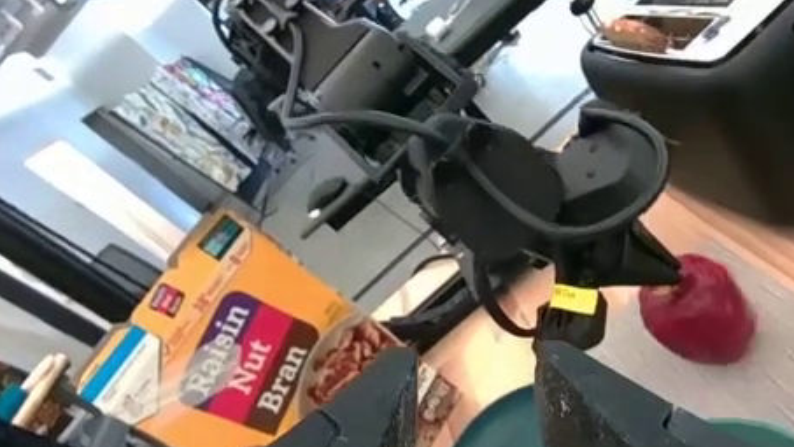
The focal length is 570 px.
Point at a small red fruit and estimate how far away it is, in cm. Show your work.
Location: (700, 318)
Endpoints: (665, 345), (736, 286)
Size in the image = √((736 − 665)² + (345 − 286)²) = 92 px
Real size ≈ 6.9 cm
Depth = focal length × real size ÷ size in the image = 570 × 6.9 ÷ 92 = 42.8 cm
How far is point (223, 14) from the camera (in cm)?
44.1
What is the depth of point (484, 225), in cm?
28.8
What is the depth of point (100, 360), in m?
0.463
